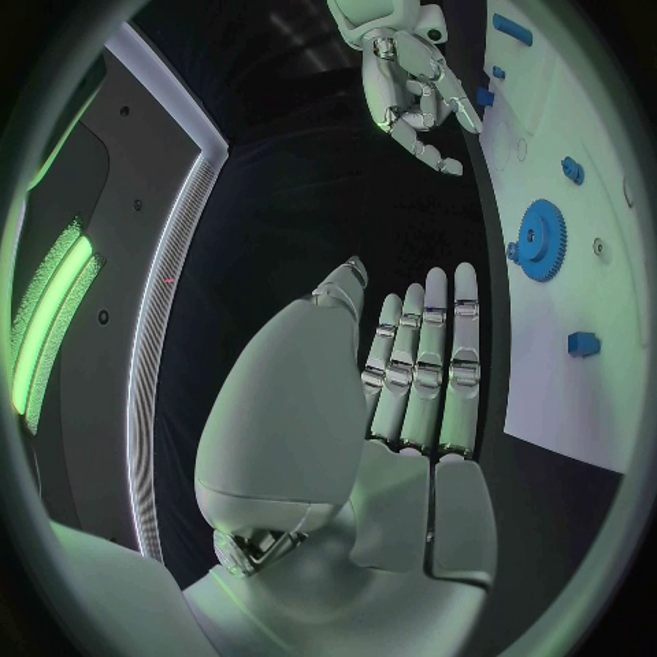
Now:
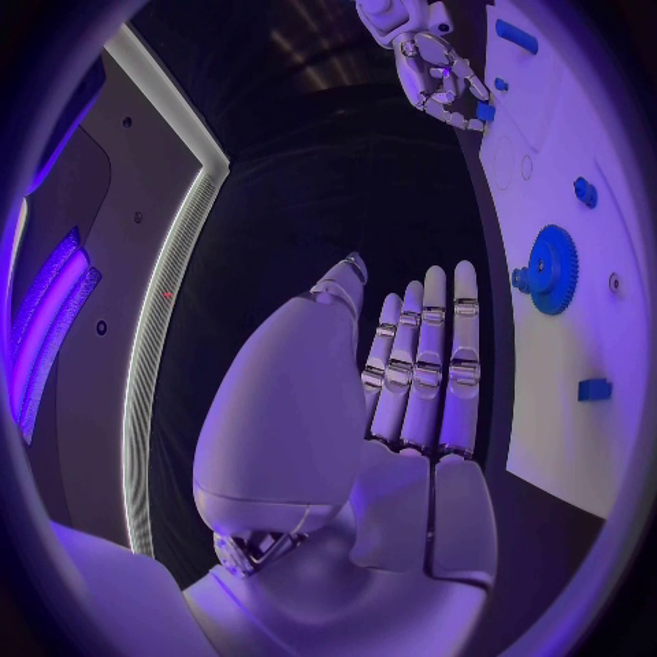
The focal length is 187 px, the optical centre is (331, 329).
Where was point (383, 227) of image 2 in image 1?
[385, 210]
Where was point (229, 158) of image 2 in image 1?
[227, 141]
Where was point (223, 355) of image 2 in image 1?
[226, 338]
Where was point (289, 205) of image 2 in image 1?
[290, 188]
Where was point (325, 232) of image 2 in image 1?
[326, 214]
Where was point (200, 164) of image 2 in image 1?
[199, 149]
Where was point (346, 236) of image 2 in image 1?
[348, 218]
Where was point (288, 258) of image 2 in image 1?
[290, 240]
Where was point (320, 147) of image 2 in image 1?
[321, 129]
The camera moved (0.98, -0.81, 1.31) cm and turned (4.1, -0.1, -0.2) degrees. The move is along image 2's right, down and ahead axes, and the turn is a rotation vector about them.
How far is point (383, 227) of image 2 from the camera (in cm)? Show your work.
Match in image 1: (385, 210)
Lens distortion: too large to triangulate
Depth ≈ 65.2 cm
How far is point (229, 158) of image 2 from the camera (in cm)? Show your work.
Match in image 1: (227, 141)
Lens distortion: too large to triangulate
Depth ≈ 128.1 cm
